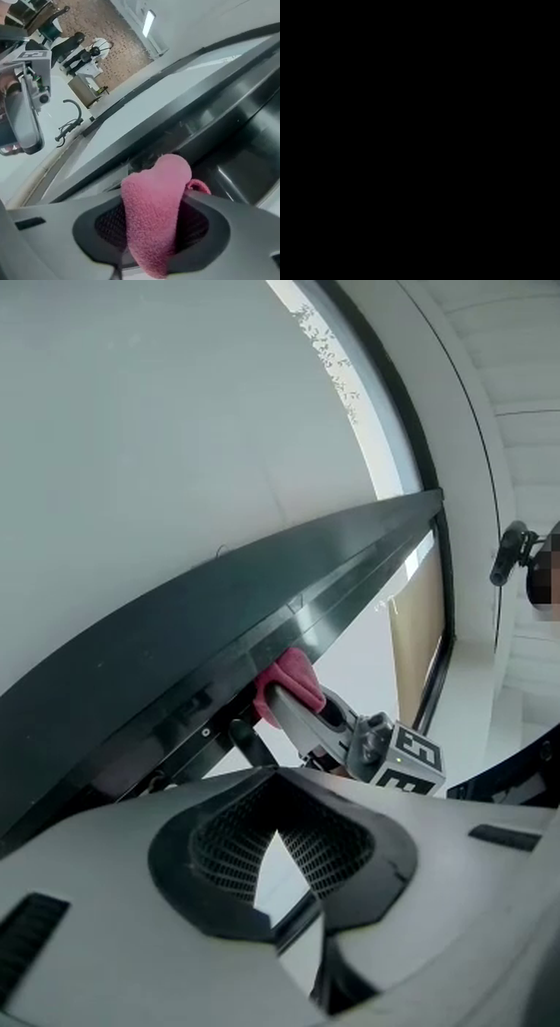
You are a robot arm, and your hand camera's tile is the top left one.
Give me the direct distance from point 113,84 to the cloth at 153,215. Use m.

3.888 meters

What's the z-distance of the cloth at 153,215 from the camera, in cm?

7.4 centimeters

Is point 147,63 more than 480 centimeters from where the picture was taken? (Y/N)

N

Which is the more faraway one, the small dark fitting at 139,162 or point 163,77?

point 163,77

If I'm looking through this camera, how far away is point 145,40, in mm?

2759 millimeters

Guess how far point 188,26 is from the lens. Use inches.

52.0 inches

